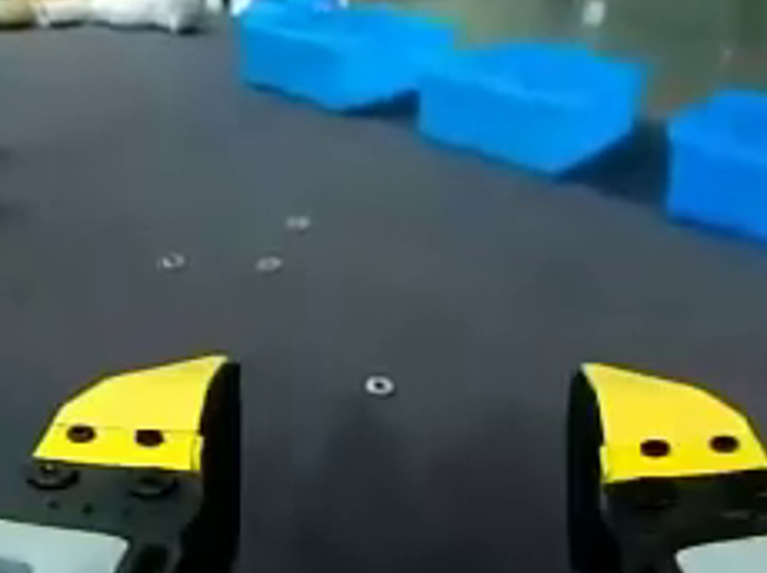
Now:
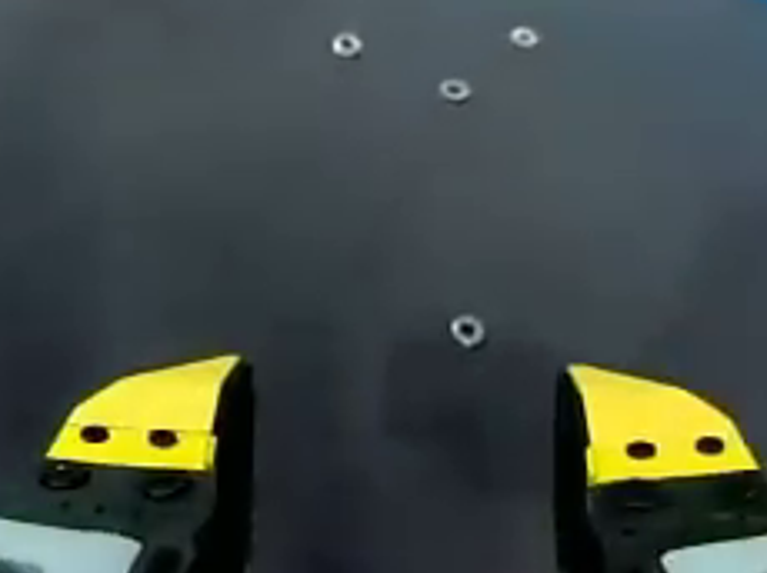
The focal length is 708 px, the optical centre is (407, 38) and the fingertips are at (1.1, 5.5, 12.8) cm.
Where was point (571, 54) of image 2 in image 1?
[340, 224]
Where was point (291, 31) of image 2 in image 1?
[125, 263]
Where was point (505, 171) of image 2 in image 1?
[338, 298]
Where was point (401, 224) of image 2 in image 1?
[287, 348]
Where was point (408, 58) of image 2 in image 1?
[222, 257]
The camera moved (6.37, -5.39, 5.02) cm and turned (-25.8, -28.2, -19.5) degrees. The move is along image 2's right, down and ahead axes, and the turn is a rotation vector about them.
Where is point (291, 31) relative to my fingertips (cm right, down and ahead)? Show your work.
Match in image 1: (125, 263)
Lens distortion: too large to triangulate
Estimated depth ~ 25.1 cm
Right of the camera = (x - centre x) * depth / focal length = (291 - 407) * 25.1 / 708 = -4.1 cm
Down from the camera = (y - centre y) * depth / focal length = (31 - 38) * 25.1 / 708 = -0.2 cm
From the fingertips = (right, down, depth) - fingertips = (-4.1, -0.2, 25.1) - (1.1, 5.5, 12.8) = (-5.2, -5.7, 12.3) cm
If I closed now, would that point be between the fingertips? no
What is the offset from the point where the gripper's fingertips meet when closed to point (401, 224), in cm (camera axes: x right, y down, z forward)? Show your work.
Match in image 1: (287, 348)
Lens distortion: too large to triangulate
Estimated depth ~ 20.1 cm
Right of the camera = (x - centre x) * depth / focal length = (401 - 407) * 20.1 / 708 = -0.2 cm
Down from the camera = (y - centre y) * depth / focal length = (224 - 38) * 20.1 / 708 = 5.3 cm
From the fingertips = (right, down, depth) - fingertips = (-0.2, 5.3, 20.1) - (1.1, 5.5, 12.8) = (-1.3, -0.2, 7.3) cm
If I closed now, would that point be between the fingertips? no
